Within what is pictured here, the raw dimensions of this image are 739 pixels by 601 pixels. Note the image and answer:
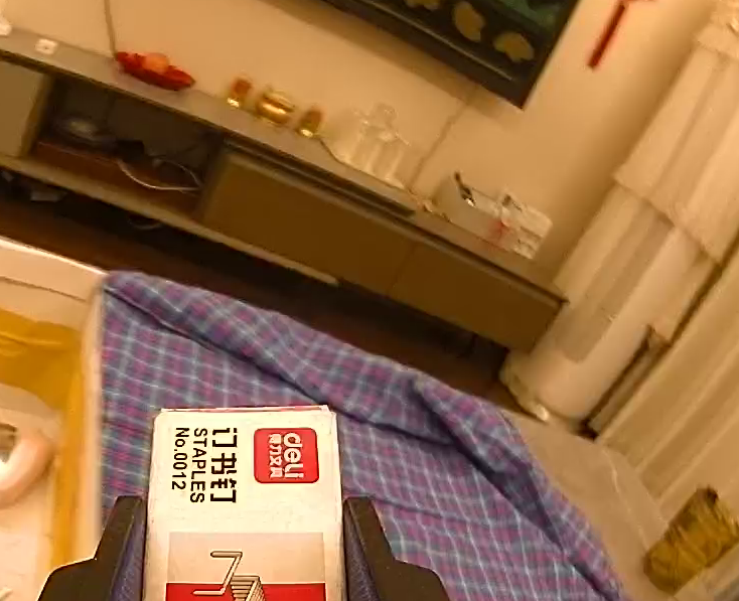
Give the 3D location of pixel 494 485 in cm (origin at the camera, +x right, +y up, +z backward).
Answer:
(12.9, -17.9, -59.1)

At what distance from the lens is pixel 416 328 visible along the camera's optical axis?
204.1 centimetres

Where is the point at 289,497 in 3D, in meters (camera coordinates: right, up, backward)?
(-0.014, -0.037, -0.111)

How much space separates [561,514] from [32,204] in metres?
1.546

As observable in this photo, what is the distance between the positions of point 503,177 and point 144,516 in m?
2.100

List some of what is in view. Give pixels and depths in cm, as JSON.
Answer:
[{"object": "low TV cabinet", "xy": [145, 141], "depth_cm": 164.8}]

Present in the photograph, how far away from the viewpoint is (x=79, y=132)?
1.473 m

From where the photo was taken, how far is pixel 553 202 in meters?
2.189

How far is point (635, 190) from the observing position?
1.887m

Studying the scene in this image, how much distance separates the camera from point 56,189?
156.5 centimetres

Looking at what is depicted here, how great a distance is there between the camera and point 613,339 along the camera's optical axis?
196.7cm

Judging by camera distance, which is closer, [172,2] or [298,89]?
[172,2]

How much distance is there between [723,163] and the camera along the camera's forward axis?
67.82 inches

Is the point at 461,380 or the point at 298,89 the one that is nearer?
the point at 298,89

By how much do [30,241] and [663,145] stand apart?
6.222 ft

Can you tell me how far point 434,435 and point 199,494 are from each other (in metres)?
0.510

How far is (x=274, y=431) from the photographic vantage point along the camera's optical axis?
0.120 m

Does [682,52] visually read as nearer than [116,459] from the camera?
No
